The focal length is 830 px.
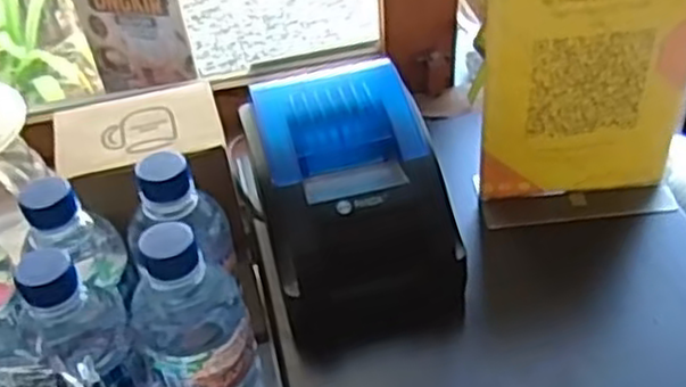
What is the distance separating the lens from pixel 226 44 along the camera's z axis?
9.430 feet

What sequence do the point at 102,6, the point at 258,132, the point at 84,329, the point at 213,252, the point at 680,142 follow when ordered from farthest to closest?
the point at 102,6, the point at 680,142, the point at 258,132, the point at 213,252, the point at 84,329

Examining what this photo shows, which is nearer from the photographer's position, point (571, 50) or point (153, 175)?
point (153, 175)

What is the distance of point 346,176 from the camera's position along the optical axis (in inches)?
22.61

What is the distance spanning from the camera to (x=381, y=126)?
585mm

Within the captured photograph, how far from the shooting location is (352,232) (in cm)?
54.5

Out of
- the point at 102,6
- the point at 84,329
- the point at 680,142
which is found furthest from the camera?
the point at 102,6

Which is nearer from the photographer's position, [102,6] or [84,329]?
[84,329]

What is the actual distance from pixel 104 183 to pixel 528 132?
0.304m

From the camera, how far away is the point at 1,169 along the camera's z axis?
0.555m

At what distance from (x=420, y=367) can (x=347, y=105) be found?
19.0 centimetres

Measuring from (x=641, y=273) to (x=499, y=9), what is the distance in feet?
0.715

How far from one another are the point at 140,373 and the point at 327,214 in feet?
0.513

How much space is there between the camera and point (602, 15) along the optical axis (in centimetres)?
55.6

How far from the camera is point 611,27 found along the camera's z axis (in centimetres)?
56.2

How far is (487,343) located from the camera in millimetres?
574

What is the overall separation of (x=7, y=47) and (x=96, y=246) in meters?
1.985

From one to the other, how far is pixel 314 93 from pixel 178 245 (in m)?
0.185

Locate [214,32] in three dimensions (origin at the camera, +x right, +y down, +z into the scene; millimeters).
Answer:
(-440, -547, 2901)

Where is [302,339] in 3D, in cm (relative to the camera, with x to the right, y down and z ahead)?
(-2.9, 10.2, 57.1)

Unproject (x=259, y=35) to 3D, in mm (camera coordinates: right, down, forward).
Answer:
(-285, -538, 2909)

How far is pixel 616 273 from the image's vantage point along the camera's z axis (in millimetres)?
606

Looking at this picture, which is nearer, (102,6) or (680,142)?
(680,142)
